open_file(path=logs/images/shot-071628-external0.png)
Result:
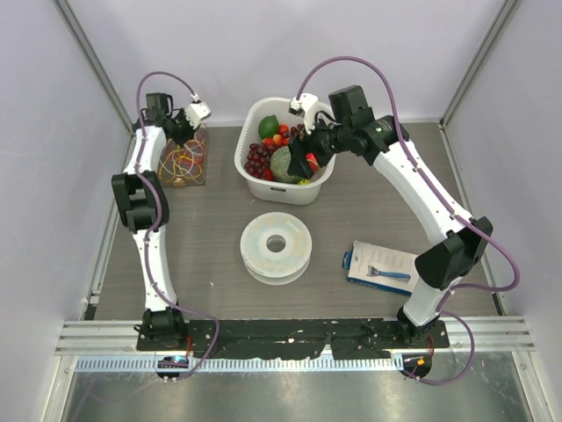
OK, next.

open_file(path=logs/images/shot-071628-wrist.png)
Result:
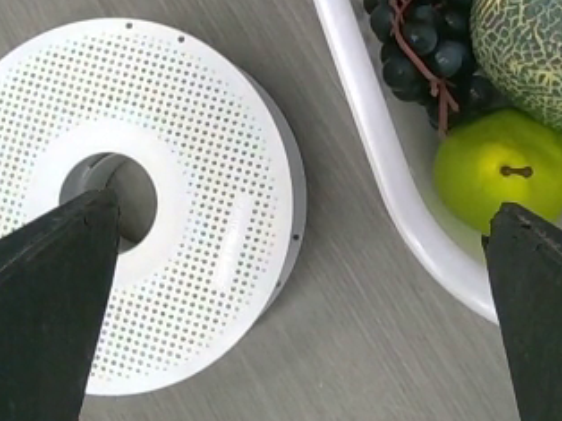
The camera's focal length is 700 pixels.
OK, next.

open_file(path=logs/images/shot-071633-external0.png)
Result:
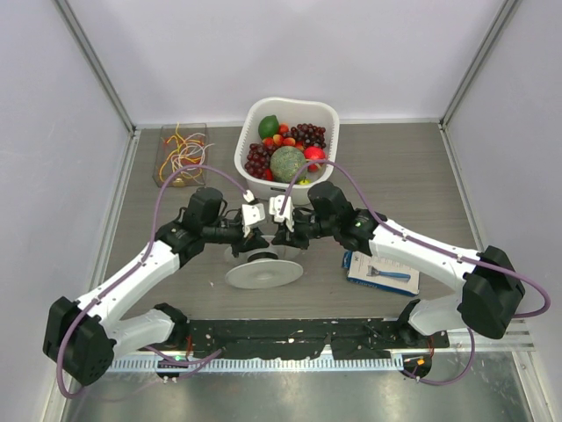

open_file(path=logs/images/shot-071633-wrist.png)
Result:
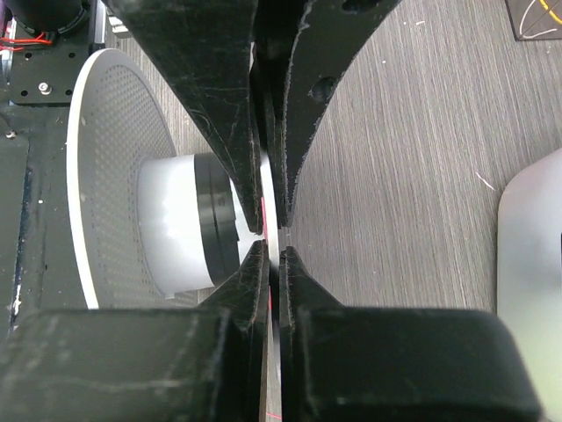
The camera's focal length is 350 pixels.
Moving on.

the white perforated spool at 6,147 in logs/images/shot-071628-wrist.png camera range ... 0.383 m
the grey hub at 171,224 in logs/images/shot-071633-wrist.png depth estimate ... 0.173 m
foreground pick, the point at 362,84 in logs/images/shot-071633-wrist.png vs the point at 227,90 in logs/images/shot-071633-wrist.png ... the point at 227,90 in logs/images/shot-071633-wrist.png
